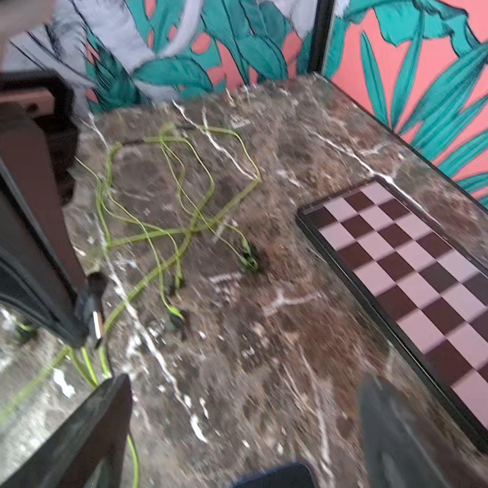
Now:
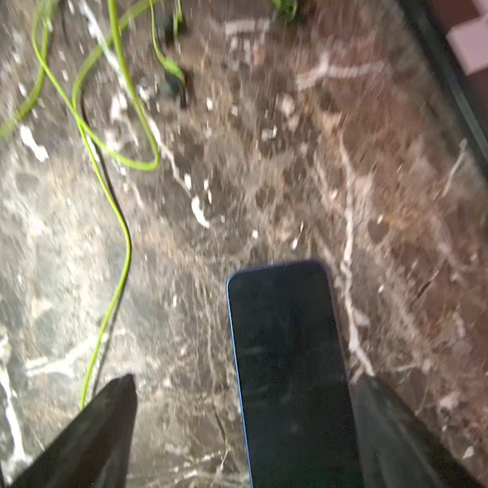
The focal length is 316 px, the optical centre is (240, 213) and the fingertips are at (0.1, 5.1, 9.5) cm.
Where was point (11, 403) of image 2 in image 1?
out of view
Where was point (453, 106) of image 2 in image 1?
[373, 318]
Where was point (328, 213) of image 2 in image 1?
[303, 415]
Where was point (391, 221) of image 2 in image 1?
[354, 416]
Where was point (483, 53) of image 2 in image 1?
[379, 282]
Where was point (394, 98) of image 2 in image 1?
[333, 315]
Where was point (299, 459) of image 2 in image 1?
out of view
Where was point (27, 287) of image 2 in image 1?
out of view
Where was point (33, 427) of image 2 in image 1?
out of view
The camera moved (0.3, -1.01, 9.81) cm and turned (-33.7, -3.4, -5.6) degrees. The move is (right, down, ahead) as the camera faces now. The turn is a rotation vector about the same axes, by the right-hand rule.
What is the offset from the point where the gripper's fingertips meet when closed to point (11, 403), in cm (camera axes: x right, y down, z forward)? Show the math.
Same point in image 1: out of view, so can't triangulate
Depth ≈ 20.7 cm
Right of the camera ≈ -15.1 cm
Down from the camera ≈ 11.6 cm
From the fingertips = (right, down, depth) - fingertips = (-15.1, 11.6, 20.7) - (0.1, 5.1, 9.5) = (-15.2, 6.5, 11.2) cm
If I closed now, would that point be between the fingertips? no
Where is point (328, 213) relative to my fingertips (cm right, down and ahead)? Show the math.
Same point in image 1: (303, 415)
Lens distortion: small, but non-square pixels can throw off triangulation
Depth ≈ 23.1 cm
Right of the camera = (x - centre x) · depth / focal length = (328 - 240) · 23.1 / 316 = 6.4 cm
Down from the camera = (y - centre y) · depth / focal length = (213 - 213) · 23.1 / 316 = 0.0 cm
From the fingertips = (right, down, depth) - fingertips = (6.4, 0.0, 23.1) - (0.1, 5.1, 9.5) = (6.3, -5.1, 13.6) cm
If I closed now, would that point be between the fingertips? no
